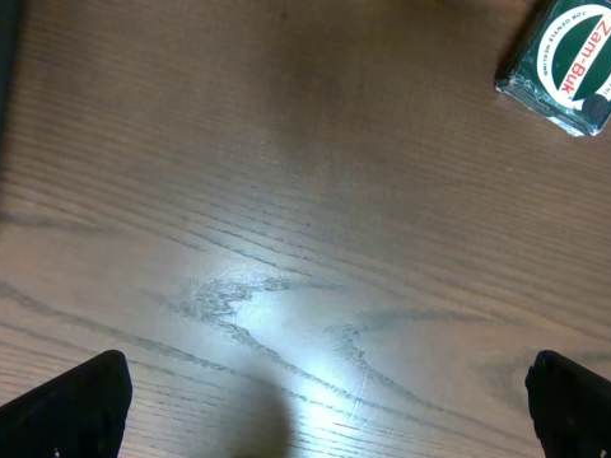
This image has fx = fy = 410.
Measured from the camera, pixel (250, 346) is 26.6 cm away.
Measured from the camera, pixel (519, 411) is 28.4 cm away.
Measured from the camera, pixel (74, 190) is 24.6 cm away.
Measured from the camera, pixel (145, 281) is 25.7 cm away.
